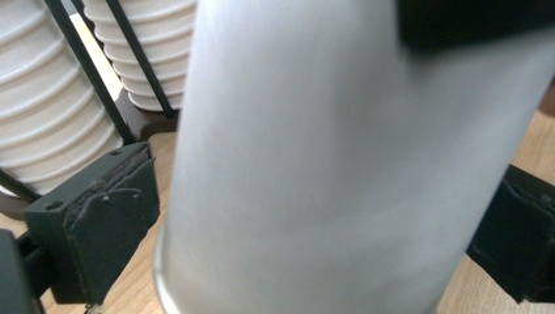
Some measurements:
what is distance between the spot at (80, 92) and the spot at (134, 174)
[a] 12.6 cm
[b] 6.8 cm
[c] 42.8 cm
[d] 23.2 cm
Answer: a
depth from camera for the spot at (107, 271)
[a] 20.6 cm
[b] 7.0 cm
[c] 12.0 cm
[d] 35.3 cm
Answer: b
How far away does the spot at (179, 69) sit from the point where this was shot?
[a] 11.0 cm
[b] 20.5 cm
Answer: b
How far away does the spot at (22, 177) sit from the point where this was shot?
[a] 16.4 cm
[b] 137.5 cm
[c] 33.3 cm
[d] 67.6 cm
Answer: a
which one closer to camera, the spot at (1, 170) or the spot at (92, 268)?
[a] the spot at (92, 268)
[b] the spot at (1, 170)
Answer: a
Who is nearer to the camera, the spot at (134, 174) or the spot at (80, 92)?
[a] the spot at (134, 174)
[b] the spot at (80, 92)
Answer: a
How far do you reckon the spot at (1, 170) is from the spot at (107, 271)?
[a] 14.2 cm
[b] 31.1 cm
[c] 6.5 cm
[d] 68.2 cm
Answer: a
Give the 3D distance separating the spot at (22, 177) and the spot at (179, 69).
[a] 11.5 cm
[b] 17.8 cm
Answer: a
